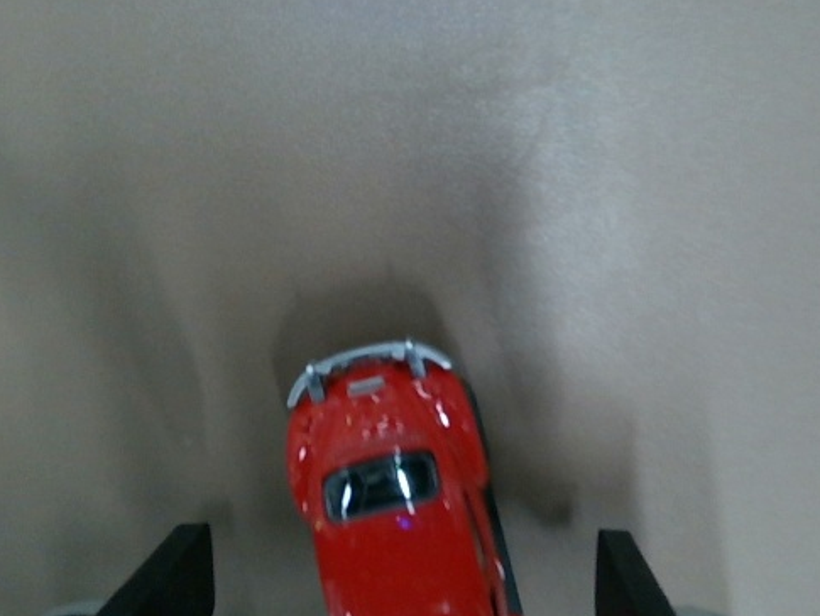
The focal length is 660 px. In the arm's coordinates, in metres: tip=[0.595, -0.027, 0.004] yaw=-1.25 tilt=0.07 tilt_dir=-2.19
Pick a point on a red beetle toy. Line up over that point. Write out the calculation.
Red beetle toy: pixel (410, 550)
Going straight down, the gripper lands at: (410, 545)
Offset right in the image ≈ 0.001 m
Offset up in the image ≈ 0.018 m
Image right, in the arm's axes = (cos(yaw), sin(yaw)) = (cos(-1.25), sin(-1.25)) = (0.315, -0.949)
Image up, in the arm's axes = (-sin(yaw), cos(yaw)) = (0.949, 0.315)
Move = offset right × image right + offset up × image up = 0.001 × (0.315, -0.949) + 0.018 × (0.949, 0.315) = (0.017, 0.005) m
Target = tip + move = (0.595, -0.027) + (0.017, 0.005) = (0.612, -0.022) m
Distance to move = √(0.017² + 0.005²) = 0.018 m
Lined up before moving (within 0.02 m)? 0.018 < 0.02, so yes
